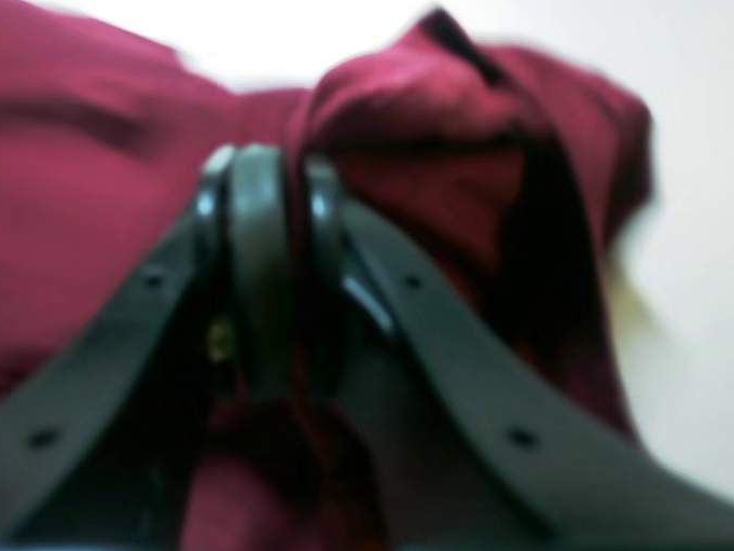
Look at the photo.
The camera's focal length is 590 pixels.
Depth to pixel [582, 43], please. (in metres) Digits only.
0.232

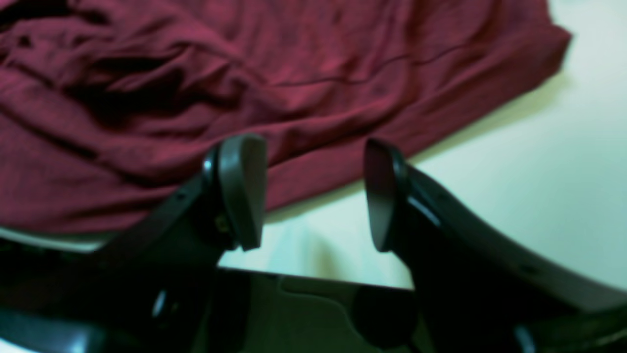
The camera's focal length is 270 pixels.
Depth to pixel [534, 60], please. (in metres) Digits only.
0.166

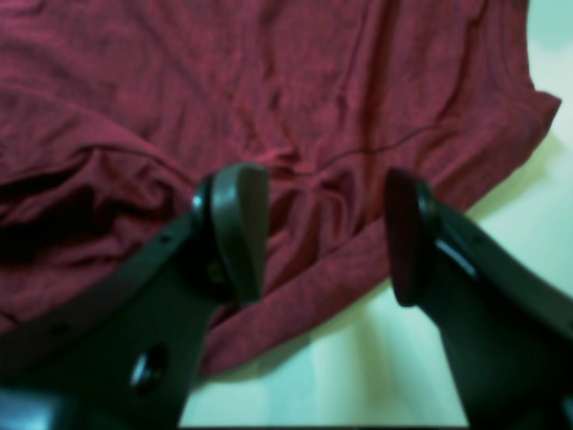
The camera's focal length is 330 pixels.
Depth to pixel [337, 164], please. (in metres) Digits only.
0.152

